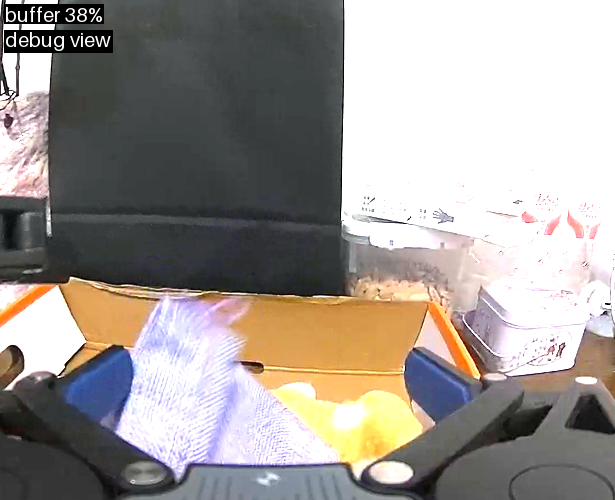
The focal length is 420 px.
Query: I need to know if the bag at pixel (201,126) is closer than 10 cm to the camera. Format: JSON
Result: {"result": false}
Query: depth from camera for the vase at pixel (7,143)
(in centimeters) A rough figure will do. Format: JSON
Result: {"result_cm": 29}
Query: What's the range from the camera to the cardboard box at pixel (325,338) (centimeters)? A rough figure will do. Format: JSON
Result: {"result_cm": 32}
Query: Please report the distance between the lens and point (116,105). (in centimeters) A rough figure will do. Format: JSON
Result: {"result_cm": 29}
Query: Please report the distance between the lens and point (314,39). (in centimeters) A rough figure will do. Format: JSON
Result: {"result_cm": 27}
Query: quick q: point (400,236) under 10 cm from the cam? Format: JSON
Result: {"result": false}
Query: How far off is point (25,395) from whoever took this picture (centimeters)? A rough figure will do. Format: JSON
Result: {"result_cm": 7}
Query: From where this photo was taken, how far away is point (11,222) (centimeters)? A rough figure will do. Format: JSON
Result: {"result_cm": 9}
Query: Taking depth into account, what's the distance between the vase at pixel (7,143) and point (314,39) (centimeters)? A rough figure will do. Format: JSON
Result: {"result_cm": 27}
